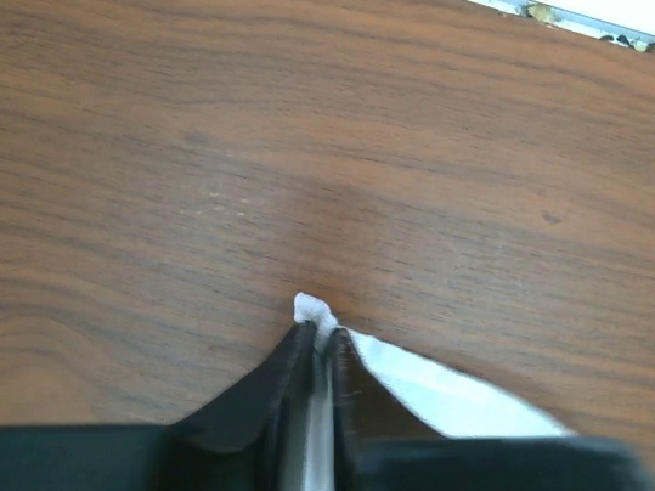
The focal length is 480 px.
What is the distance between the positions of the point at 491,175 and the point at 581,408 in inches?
3.27

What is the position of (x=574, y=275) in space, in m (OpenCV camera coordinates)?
(0.081, 0.010, 0.150)

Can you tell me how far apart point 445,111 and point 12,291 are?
14.8 cm

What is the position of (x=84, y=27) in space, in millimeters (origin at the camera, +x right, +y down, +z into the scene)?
(-75, -67, 150)

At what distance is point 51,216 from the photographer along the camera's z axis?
15.2cm

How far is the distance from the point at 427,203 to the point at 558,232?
0.144 ft

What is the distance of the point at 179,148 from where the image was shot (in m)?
0.151

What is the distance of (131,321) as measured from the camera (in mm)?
152

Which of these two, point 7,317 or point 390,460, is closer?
point 390,460

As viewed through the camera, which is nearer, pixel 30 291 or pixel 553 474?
pixel 553 474

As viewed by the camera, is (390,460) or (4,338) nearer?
(390,460)

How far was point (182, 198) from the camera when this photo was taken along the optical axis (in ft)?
0.496

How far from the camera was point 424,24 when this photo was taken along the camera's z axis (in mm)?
149

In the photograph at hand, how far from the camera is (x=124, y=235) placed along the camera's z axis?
15.1cm

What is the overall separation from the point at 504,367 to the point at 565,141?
0.248ft

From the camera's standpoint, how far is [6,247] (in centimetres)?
15.2

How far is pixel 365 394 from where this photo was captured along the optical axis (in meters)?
0.091

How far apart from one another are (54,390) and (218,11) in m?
0.131

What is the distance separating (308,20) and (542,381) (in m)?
0.138

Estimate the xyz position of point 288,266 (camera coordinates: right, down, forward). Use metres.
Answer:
(-0.012, 0.007, 0.151)

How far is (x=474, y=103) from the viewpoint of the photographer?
0.490 ft
